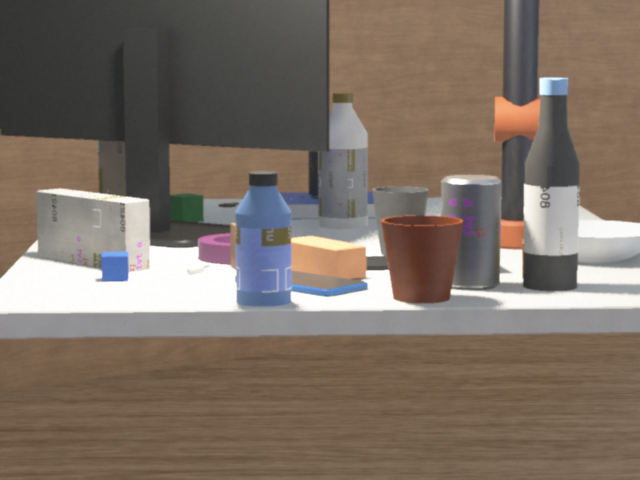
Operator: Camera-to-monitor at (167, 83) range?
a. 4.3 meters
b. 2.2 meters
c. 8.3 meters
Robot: b.
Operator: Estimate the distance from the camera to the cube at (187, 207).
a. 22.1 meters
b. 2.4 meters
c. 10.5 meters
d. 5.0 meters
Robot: b.
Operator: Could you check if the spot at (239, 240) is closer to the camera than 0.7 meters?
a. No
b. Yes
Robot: a.
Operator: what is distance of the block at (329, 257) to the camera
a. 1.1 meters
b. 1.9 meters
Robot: b.
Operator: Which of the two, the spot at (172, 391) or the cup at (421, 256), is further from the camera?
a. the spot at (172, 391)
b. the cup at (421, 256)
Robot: a.
